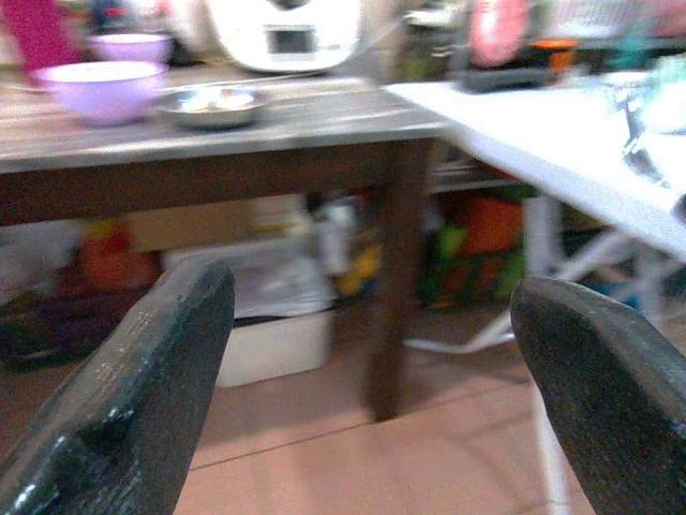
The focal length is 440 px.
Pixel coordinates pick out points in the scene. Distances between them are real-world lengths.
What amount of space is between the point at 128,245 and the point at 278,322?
1.408 ft

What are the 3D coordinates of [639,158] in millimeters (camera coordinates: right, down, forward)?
(352, -118, 525)

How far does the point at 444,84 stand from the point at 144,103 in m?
0.599

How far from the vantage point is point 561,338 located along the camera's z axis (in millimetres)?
83

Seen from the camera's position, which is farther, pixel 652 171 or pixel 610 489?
pixel 652 171

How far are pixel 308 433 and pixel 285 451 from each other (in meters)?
0.064

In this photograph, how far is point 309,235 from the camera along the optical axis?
1154 mm

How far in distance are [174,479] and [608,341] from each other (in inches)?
2.95

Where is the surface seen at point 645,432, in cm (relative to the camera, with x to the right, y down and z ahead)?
(4.2, 2.5, 6.2)

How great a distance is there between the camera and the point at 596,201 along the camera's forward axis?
0.481m

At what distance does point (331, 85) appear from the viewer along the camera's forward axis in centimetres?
85.4

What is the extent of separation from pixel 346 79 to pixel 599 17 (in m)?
0.644

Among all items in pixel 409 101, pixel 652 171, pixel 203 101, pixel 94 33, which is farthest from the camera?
pixel 94 33

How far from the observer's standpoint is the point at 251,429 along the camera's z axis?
1012 mm

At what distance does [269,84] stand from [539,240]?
0.600 m

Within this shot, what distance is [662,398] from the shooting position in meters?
0.060

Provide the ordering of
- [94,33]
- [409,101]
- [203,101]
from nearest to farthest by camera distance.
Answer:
[203,101] < [409,101] < [94,33]

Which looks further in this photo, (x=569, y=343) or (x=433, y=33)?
(x=433, y=33)

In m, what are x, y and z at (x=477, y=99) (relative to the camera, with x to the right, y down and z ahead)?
(0.242, -0.293, 0.814)

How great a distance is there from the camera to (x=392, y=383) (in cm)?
95.9

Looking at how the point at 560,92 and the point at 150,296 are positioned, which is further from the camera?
the point at 560,92

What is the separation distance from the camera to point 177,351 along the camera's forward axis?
0.069m

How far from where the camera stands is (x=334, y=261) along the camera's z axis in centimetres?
111.7
